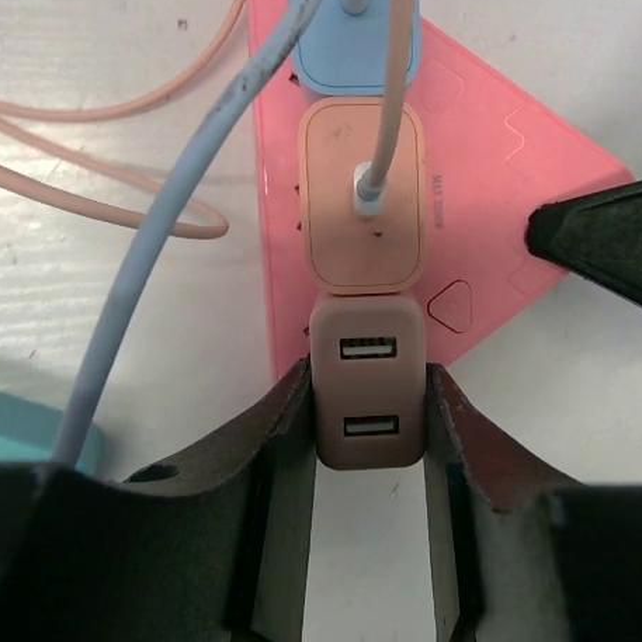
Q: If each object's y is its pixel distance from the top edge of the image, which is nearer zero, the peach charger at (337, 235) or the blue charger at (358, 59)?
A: the blue charger
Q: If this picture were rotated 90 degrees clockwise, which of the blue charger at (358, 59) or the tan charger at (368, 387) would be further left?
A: the tan charger
